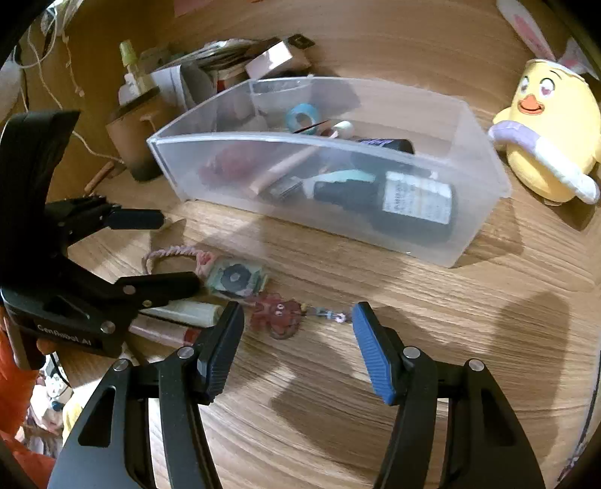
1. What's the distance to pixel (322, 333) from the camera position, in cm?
12.3
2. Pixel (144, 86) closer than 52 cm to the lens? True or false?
true
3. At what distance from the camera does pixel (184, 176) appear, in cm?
18.4
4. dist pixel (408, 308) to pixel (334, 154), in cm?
9.6
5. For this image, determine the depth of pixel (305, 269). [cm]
15.1
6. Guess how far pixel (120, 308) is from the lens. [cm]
9.3
